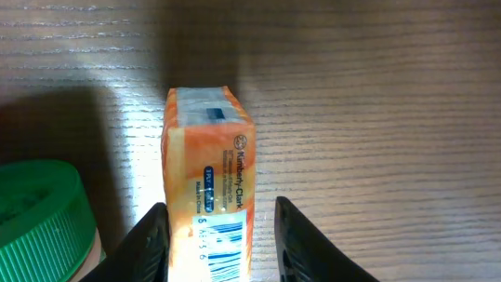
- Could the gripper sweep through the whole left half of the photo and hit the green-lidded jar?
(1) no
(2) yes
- 2
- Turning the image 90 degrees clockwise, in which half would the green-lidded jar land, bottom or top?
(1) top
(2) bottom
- 1
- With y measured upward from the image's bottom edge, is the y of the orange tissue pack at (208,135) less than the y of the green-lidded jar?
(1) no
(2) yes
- 1
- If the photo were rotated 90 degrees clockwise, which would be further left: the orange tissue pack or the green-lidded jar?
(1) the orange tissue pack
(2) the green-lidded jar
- 2
